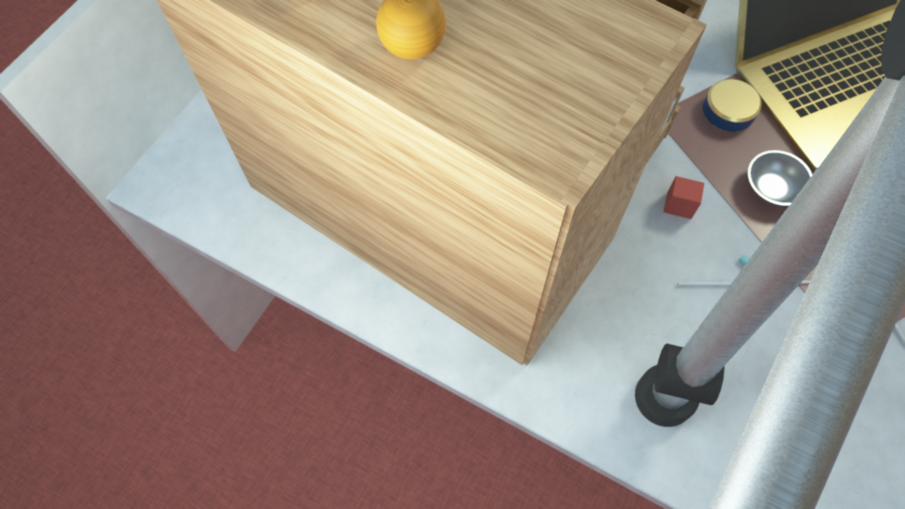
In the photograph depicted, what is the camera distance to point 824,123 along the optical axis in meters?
1.143

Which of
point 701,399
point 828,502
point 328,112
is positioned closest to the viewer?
point 328,112

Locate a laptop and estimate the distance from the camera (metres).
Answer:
(812, 64), 1.193 metres

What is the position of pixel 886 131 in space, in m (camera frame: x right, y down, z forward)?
(0.241, -0.069, 0.396)

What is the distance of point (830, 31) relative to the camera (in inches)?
48.11

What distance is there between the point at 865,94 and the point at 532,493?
1.049 meters

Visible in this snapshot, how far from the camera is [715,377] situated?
2.717 feet

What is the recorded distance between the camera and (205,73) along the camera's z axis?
0.850 m

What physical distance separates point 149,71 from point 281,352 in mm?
871

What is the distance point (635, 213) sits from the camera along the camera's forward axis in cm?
108.8

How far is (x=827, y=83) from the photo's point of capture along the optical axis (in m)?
1.176

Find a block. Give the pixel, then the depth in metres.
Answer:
[684,197], 1.042 metres

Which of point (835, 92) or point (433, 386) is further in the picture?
point (433, 386)

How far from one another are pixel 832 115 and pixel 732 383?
0.495 meters

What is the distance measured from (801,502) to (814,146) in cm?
90.4

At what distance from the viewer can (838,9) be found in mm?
1201

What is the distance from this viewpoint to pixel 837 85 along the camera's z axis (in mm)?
1175

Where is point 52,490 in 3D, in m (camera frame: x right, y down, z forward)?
(-0.914, 0.539, 1.628)

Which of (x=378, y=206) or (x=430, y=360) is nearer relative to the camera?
(x=378, y=206)
